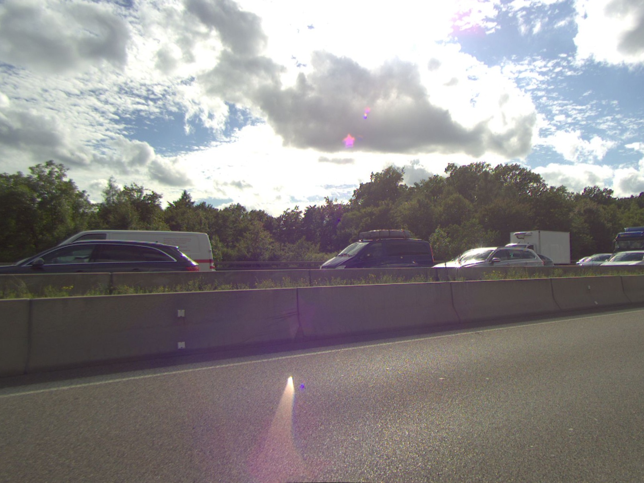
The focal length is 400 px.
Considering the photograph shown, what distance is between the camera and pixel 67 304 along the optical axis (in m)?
4.94

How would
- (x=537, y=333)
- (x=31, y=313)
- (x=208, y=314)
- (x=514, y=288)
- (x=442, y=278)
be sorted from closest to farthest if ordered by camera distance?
1. (x=31, y=313)
2. (x=208, y=314)
3. (x=537, y=333)
4. (x=442, y=278)
5. (x=514, y=288)

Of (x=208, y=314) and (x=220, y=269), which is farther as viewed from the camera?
(x=220, y=269)

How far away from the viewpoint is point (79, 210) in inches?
1220

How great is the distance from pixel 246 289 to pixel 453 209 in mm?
64738

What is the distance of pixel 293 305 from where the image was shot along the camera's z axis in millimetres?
6416

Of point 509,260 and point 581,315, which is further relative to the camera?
point 509,260

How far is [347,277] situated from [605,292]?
8273 mm

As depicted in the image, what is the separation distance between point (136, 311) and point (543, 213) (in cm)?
6702

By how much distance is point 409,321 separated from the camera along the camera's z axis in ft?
24.2

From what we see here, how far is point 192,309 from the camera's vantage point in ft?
18.6

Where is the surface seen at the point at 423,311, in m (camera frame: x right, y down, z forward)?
(1.97, 1.31, 7.63)

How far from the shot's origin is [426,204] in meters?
69.6

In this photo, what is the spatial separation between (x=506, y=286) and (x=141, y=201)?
32263mm

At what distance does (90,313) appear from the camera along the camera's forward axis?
16.6 feet

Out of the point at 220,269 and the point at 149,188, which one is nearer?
the point at 220,269

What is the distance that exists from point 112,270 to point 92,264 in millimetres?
1467

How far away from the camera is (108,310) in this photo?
201 inches

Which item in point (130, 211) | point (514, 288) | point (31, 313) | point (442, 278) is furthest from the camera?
point (130, 211)

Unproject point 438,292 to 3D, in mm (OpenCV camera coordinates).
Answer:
(2369, 999, 7993)

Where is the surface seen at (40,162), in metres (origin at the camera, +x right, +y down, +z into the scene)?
(-21.46, -5.76, 30.84)

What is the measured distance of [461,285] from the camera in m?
8.31

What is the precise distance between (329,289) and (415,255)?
10525 millimetres
